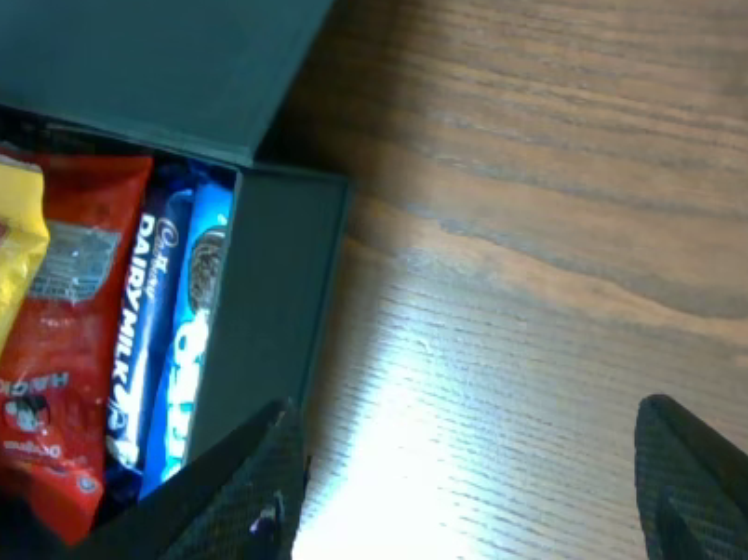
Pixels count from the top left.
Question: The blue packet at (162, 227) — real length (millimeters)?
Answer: 146

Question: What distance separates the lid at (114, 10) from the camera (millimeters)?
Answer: 216

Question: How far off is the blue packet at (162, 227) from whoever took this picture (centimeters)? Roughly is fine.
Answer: 24

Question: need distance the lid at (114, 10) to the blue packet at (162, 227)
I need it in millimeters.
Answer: 84

